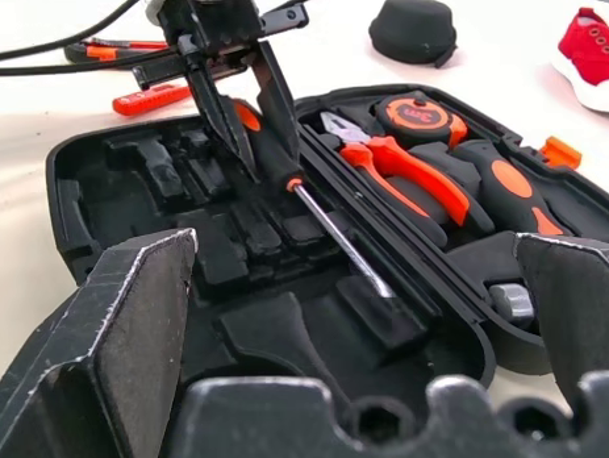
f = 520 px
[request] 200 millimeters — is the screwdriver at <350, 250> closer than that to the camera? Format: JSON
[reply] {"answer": false}
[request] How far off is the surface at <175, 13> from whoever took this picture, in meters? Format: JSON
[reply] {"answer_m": 0.264}
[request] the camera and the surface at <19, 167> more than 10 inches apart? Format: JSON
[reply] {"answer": true}
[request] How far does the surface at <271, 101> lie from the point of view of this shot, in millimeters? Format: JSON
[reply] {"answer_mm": 297}
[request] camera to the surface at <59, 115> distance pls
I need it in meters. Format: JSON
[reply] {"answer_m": 0.387}
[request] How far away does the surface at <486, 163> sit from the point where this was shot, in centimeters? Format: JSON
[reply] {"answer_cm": 31.5}
